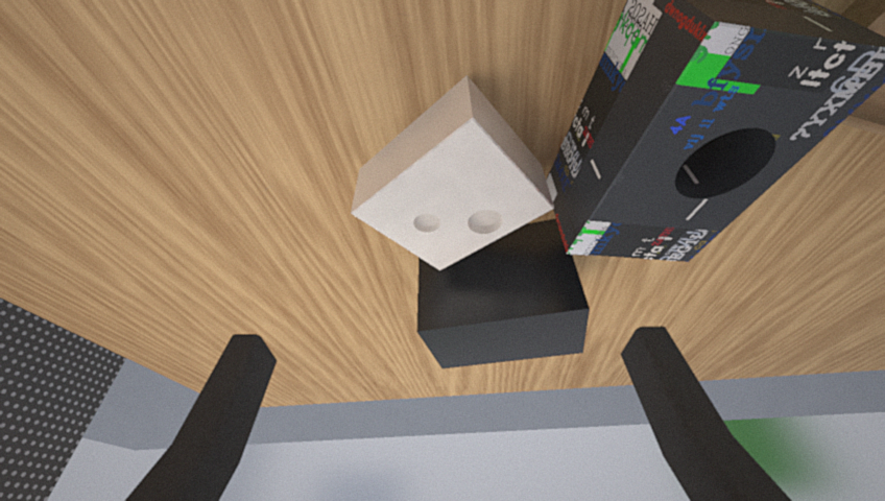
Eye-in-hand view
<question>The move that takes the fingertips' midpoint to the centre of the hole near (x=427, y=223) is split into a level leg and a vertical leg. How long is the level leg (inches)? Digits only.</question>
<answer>0.3</answer>
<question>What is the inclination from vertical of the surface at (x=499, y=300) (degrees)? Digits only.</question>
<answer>0</answer>
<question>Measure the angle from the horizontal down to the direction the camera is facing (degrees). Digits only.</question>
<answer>39</answer>
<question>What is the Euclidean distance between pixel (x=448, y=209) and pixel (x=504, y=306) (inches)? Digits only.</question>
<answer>2.1</answer>
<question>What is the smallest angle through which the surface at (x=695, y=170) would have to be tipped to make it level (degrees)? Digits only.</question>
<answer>90</answer>
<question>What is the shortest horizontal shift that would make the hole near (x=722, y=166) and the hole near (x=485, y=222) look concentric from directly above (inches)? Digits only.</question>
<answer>3.1</answer>
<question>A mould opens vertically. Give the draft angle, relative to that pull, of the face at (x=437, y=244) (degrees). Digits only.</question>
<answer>90</answer>
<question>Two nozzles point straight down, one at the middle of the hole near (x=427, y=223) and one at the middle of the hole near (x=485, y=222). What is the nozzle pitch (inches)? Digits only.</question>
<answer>1.0</answer>
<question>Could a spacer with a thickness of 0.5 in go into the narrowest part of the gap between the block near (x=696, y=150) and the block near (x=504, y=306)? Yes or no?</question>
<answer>Yes.</answer>
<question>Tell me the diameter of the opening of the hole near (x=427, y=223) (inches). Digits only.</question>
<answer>0.4</answer>
